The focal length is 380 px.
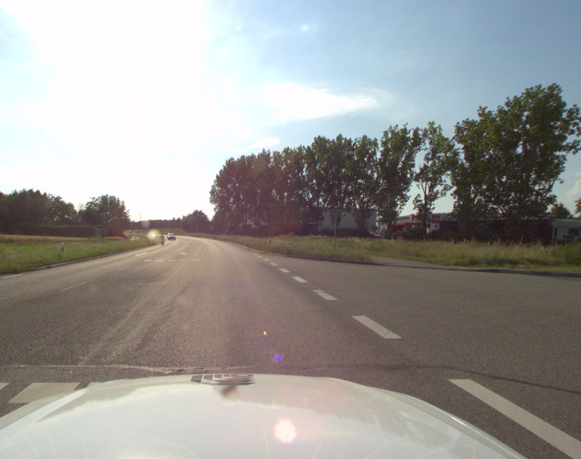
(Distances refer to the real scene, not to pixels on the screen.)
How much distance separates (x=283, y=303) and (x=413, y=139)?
194 feet

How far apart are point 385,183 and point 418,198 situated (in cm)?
898

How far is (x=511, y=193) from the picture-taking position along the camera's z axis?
4994cm

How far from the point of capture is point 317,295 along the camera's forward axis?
958cm

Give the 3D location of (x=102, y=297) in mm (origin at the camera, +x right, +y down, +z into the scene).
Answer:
(-4634, 1656, 8745)

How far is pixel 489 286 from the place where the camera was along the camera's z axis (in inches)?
469

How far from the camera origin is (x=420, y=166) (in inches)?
2294

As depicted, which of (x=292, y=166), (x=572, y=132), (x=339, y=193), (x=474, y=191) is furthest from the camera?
(x=292, y=166)

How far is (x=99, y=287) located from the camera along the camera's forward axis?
34.5 ft

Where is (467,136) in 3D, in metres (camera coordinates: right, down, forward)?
(20.05, -10.76, 50.14)

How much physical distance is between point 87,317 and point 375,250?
2374 centimetres

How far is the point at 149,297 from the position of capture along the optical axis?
29.3 feet

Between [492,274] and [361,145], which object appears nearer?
[492,274]

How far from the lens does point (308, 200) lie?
7741cm

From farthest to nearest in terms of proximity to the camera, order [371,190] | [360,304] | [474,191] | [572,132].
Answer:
[371,190]
[474,191]
[572,132]
[360,304]

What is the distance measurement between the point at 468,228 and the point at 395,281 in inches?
1775

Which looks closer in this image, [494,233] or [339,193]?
[494,233]

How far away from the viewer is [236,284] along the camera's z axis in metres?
11.4

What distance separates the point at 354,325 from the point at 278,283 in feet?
17.1

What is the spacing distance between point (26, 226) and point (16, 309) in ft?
195

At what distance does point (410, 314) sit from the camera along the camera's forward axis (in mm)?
7560

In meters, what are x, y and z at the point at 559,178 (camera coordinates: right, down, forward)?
(29.73, -5.78, 50.74)

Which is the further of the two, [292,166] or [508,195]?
[292,166]
